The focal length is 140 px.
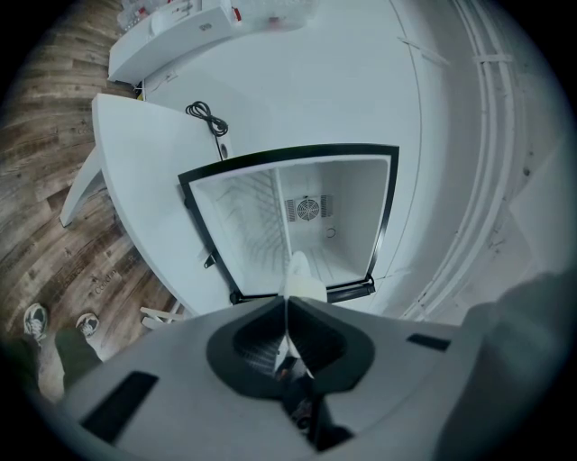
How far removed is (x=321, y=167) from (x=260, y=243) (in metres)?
0.374

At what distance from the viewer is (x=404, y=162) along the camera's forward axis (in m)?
0.801

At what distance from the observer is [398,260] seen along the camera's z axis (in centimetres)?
137.1

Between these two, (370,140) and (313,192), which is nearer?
(313,192)

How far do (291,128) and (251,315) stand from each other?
0.838 meters

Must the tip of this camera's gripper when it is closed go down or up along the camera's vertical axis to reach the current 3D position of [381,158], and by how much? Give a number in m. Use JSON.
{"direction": "up", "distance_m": 0.199}

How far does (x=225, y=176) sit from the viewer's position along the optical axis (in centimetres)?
23.0

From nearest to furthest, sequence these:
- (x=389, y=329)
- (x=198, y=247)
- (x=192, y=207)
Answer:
(x=389, y=329), (x=192, y=207), (x=198, y=247)

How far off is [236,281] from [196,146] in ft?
1.366

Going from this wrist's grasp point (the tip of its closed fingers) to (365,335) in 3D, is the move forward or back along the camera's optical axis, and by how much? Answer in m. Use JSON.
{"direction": "back", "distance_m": 0.061}

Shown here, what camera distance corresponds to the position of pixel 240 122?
602 mm

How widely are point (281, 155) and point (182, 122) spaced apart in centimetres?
30.3

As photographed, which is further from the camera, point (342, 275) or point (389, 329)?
point (342, 275)

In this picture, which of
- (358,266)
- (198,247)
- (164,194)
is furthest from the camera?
(358,266)

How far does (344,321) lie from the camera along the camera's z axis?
0.062 meters

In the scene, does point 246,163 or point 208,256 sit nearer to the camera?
point 246,163

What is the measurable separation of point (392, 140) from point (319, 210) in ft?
2.825

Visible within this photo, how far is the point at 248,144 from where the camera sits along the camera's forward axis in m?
0.666

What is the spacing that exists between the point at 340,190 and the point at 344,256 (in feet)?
0.815

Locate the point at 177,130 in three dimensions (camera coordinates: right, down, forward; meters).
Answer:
(-0.264, -0.241, 0.228)

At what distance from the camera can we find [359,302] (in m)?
1.787

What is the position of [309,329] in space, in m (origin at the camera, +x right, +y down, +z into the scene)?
(0.015, 0.067, 0.078)

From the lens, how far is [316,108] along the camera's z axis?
595mm

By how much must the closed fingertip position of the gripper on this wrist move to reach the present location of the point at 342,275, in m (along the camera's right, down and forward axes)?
(0.177, 0.101, 0.317)

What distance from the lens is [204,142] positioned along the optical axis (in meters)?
0.349

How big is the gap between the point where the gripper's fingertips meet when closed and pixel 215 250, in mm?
281

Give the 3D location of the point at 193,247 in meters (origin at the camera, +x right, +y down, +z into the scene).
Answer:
(-0.221, 0.040, 0.283)
